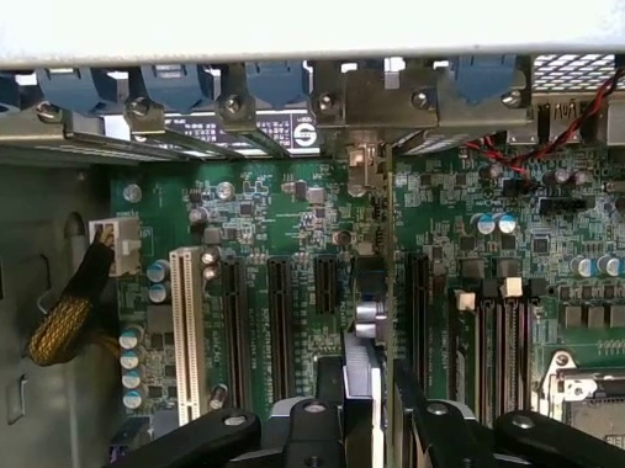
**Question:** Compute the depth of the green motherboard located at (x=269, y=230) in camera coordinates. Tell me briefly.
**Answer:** That's 21.9 centimetres.

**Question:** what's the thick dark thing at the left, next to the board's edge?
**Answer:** a sleeved cable bundle with a white connector

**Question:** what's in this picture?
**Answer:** A black gripper is reaching into an open computer case, at a card standing in one of the slots on a green circuit board.

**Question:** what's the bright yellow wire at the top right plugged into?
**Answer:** The thin wires at the top right are red and black, not bright yellow.

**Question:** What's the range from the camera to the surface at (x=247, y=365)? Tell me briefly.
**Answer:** Approximately 22.1 centimetres.

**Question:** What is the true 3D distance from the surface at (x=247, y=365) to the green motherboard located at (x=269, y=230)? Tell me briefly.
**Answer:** Close to 6.2 centimetres.

